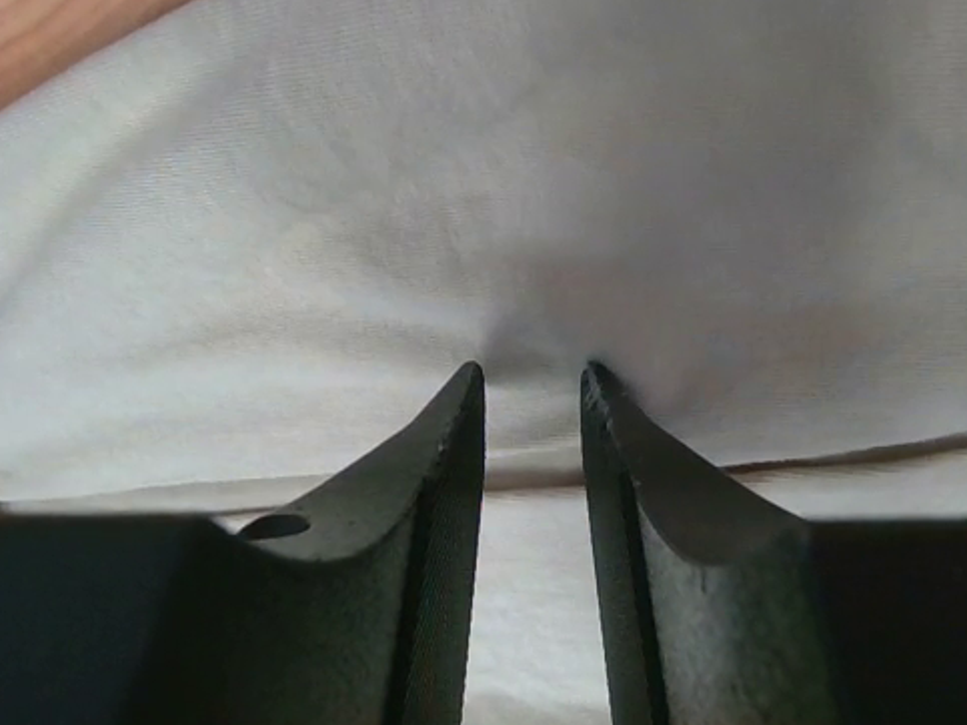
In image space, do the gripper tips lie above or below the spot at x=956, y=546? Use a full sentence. The gripper tips appear above the spot at x=956, y=546 in the picture.
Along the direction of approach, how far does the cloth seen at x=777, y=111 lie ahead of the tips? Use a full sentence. For the fingertips to be even with the cloth seen at x=777, y=111, the arm must advance 0.4 inches.
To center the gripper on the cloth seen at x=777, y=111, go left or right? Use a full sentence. To grasp the cloth seen at x=777, y=111, the jaws have to slide right.
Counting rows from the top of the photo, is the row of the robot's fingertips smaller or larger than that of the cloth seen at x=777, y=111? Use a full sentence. The row number is larger for the robot's fingertips.
